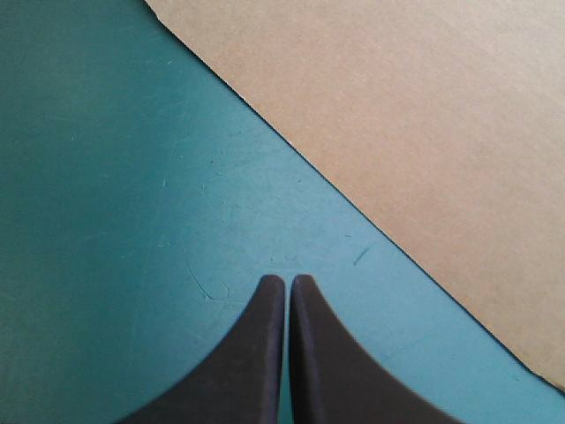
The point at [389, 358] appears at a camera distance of 0.202 metres.
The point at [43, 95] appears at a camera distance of 0.256 metres.
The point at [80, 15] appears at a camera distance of 0.276 metres.
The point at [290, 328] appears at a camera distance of 0.103 metres.
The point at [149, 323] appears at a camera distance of 0.211 metres.
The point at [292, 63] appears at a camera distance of 0.258 metres.
